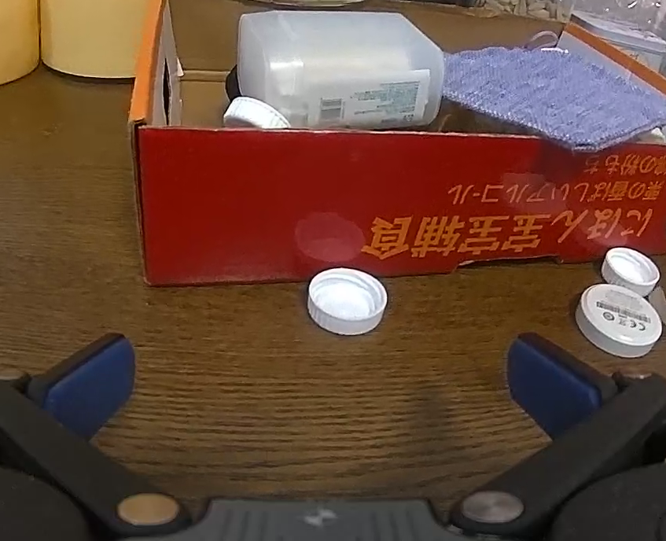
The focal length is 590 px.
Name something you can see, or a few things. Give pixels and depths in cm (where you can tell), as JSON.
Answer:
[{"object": "clear plastic bottle", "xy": [342, 78]}, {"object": "red cardboard box", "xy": [405, 211], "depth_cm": 22.6}, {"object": "purple knitted cloth", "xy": [554, 97], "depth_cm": 24.0}, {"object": "labelled white lid", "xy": [619, 319], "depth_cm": 23.1}, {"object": "white cap", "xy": [257, 115]}]

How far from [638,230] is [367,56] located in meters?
0.163

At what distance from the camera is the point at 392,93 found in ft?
0.802

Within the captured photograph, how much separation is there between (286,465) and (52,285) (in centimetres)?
12.1

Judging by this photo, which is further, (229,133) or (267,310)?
(267,310)

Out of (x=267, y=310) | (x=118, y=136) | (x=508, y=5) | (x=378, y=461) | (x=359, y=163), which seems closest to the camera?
(x=378, y=461)

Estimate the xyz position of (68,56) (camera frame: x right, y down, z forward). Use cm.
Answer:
(-19.1, -15.0, 37.2)

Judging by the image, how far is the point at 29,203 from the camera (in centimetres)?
25.9

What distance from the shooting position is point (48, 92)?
36.1 cm

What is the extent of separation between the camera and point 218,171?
198 mm

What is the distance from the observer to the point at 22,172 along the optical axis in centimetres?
28.0

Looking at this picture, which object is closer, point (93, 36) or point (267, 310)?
point (267, 310)

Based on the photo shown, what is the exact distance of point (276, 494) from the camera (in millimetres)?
165

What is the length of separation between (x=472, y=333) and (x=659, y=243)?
139mm

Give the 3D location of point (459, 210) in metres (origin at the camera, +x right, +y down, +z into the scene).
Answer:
(0.051, -0.024, 0.232)

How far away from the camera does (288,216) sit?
21.6 cm

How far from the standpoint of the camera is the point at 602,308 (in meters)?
0.237

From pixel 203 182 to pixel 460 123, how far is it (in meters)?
0.130
